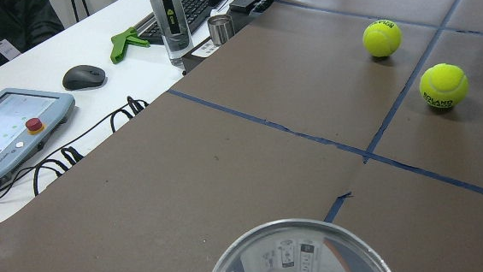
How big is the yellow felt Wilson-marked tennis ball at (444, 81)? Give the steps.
Physical span ≈ 6.7 cm
Edges: (444, 63), (444, 108)
Span in pixels = 108 - 63 = 45 px
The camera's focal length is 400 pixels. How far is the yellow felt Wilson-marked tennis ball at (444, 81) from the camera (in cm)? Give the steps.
Distance from the camera = focal length × physical span / span in pixels = 400 × 6.7 / 45 = 59.6 cm
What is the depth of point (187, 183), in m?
0.57
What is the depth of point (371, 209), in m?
0.50
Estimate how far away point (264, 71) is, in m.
0.76
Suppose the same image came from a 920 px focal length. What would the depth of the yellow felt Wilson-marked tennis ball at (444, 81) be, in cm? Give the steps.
Distance from the camera = focal length × physical span / span in pixels = 920 × 6.7 / 45 = 137.0 cm
